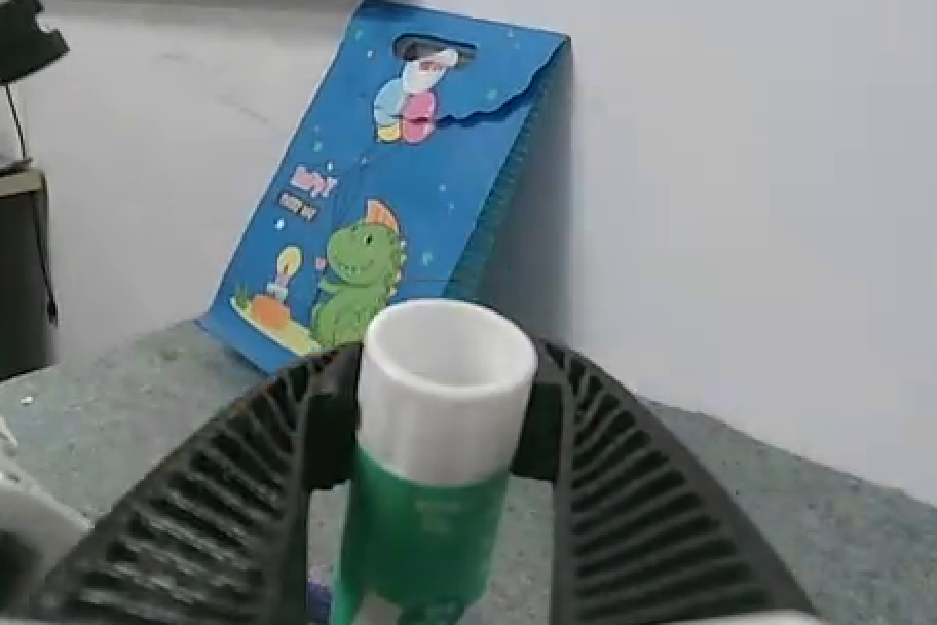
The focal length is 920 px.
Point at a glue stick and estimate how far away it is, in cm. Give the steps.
Position in the image: (430, 482)
Opposite edges: (349, 481), (504, 503)
Span in the image = √((504 - 349)² + (503 - 481)²) = 157 px
Real span ≈ 2.0 cm
Distance = focal length × real span / span in the image = 920 × 2.0 / 157 = 11.7 cm
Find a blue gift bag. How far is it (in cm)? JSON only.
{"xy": [395, 206], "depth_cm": 58.5}
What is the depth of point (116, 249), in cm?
110.0
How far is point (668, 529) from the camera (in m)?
0.090
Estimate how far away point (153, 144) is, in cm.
98.0
